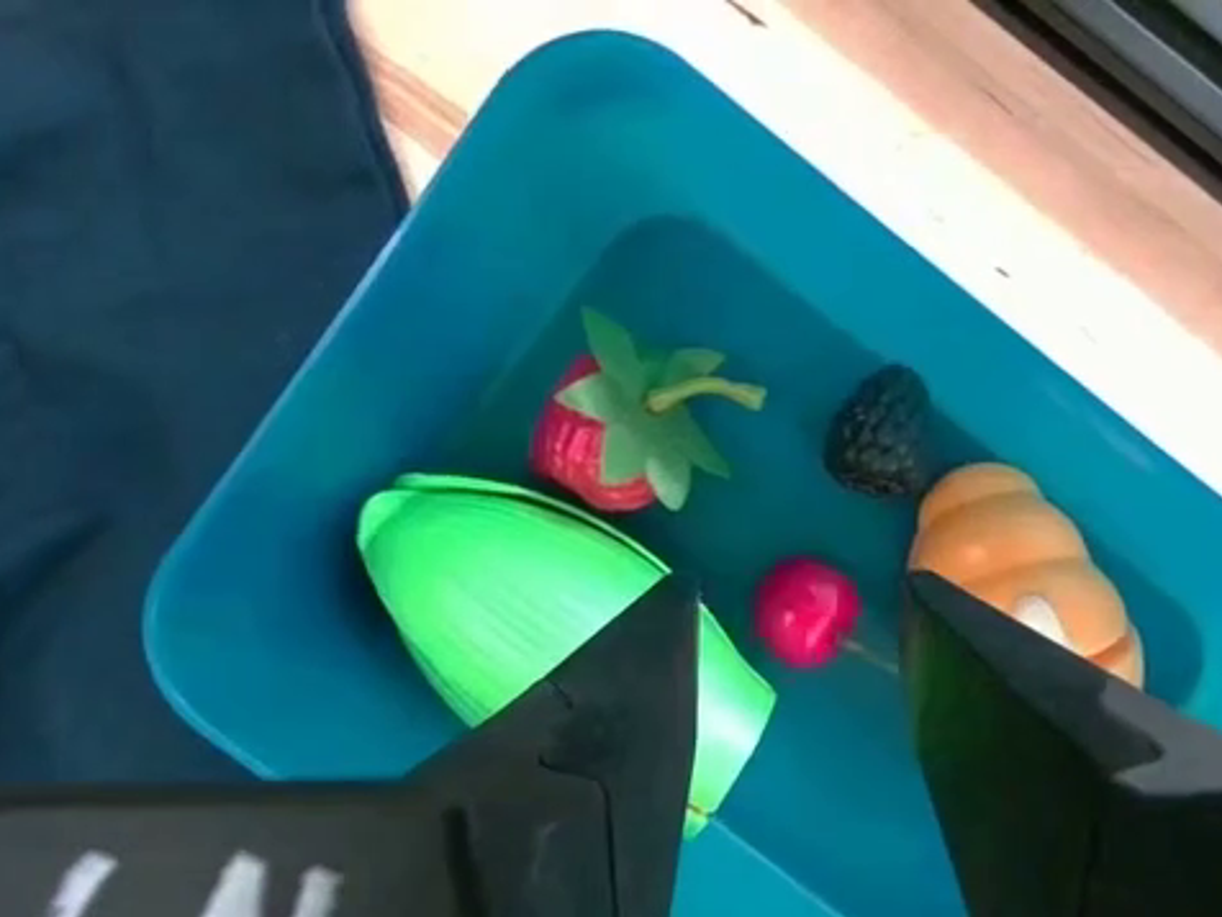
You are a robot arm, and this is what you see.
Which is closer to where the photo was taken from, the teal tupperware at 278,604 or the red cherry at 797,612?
the teal tupperware

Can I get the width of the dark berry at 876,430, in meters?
0.019 meters

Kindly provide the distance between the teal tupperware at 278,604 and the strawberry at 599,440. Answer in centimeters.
6.7 centimeters

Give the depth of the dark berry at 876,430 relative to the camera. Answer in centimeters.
16.7 centimeters

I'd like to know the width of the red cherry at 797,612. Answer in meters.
0.023 meters

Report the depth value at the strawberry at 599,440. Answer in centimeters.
15.7 centimeters

